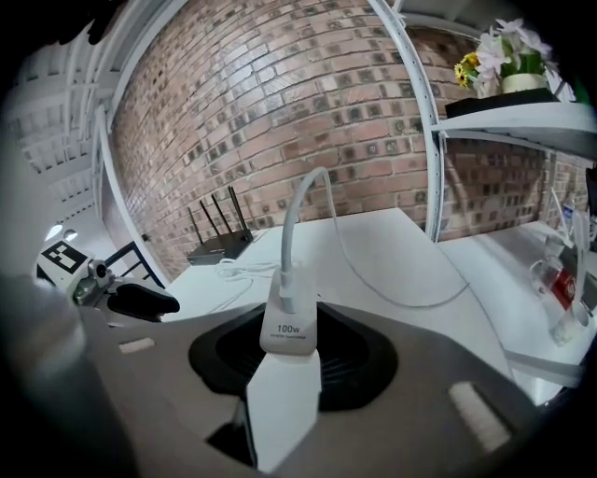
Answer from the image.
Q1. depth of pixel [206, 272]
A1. about 0.419 metres

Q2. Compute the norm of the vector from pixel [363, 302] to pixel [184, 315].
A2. about 0.393 metres

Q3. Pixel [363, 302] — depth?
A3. about 0.192 metres

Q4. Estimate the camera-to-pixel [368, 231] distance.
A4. about 0.361 metres

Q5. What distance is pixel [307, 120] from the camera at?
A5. about 0.379 metres

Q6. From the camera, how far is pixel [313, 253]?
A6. about 0.349 metres

